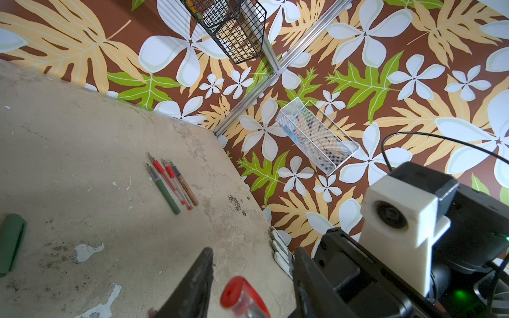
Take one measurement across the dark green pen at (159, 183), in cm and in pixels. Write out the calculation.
Real size ≈ 12.3 cm
Opposite edges: (147, 163), (178, 213)
Size in pixels = √((178 - 147)² + (213 - 163)²) = 59 px
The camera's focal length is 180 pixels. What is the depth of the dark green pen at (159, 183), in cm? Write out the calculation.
Depth = focal length × real size / size in pixels = 180 × 12.3 / 59 = 37.5 cm
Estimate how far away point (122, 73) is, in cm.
44.3
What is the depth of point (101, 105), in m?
0.393
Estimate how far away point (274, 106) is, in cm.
79.3
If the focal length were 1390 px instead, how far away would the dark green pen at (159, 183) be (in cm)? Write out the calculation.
Depth = focal length × real size / size in pixels = 1390 × 12.3 / 59 = 289.8 cm
